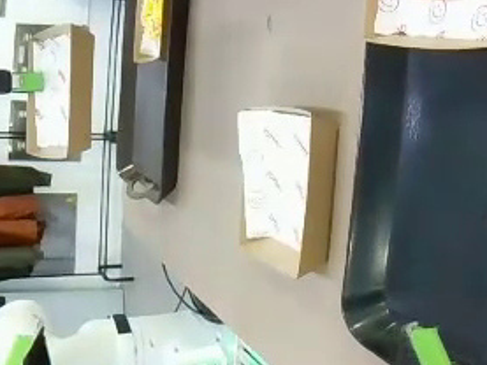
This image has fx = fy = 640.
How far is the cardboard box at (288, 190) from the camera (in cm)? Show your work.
True span ≈ 15.6 cm
Opposite edges: (288, 107), (288, 274)
Span in pixels = 274 - 107 = 167 px
Depth = focal length · true span / span in pixels = 640 · 15.6 / 167 = 59.8 cm
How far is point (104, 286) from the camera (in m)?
4.642
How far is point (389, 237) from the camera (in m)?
0.461
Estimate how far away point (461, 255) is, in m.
0.391
